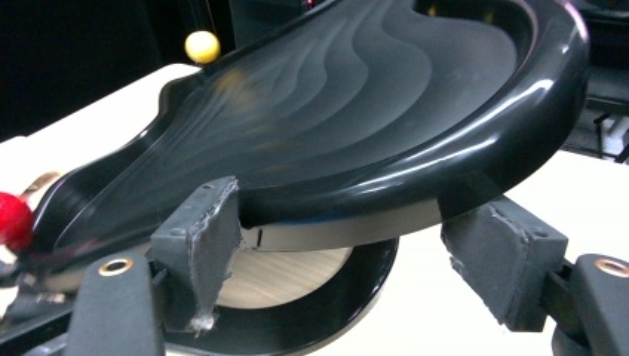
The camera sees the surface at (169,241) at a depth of 0.067 meters.
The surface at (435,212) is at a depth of 0.085 meters.
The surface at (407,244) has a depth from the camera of 0.311 meters.
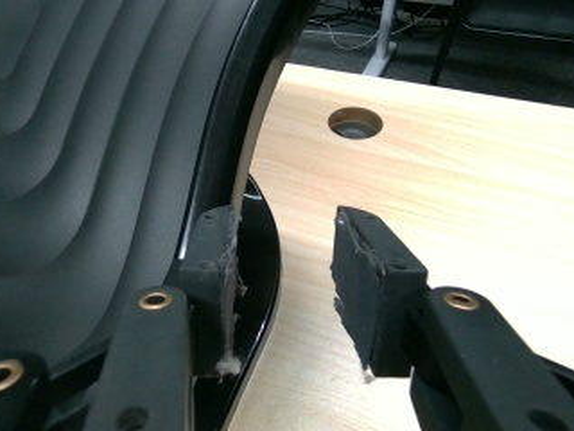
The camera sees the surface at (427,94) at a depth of 0.398 meters.
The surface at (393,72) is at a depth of 1.600 meters.
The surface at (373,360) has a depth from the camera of 0.081 meters.
